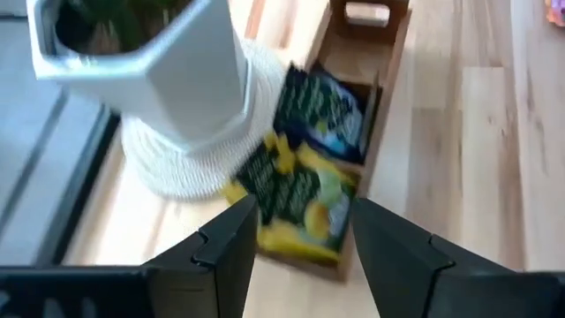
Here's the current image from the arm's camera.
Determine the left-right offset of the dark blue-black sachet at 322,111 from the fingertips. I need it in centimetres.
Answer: 2.0 to the right
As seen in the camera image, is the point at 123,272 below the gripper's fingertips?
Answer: yes
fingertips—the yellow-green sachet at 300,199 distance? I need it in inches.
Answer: 3.5
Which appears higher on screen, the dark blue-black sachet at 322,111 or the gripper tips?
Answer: the dark blue-black sachet at 322,111
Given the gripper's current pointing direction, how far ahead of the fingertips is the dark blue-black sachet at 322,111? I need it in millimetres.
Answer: 132
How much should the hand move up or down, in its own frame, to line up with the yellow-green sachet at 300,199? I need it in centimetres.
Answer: 3.7 down
